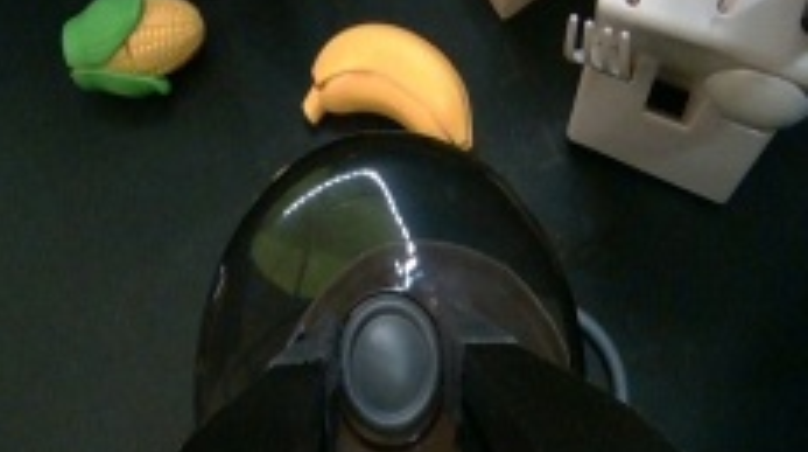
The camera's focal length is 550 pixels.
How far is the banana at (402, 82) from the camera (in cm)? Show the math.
Actual size ≈ 9.2 cm
Edge pixels: (312, 67), (467, 93)
Size in the image = sqrt((467 - 312)^2 + (93 - 67)^2) = 157 px
Distance from the camera = focal length * actual size / size in the image = 550 * 9.2 / 157 = 32.2 cm
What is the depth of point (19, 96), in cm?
38.8
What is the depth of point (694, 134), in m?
0.254
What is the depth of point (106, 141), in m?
0.363
